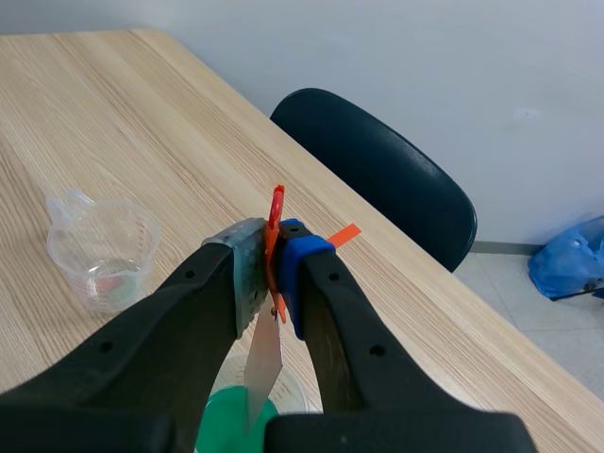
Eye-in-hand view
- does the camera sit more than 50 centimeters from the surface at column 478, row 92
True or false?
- true
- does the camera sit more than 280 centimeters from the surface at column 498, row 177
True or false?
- false
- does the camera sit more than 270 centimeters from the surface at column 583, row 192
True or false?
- false
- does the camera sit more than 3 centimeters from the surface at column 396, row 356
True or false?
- true
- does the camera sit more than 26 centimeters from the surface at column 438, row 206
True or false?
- true
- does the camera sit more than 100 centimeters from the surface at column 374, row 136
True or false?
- false
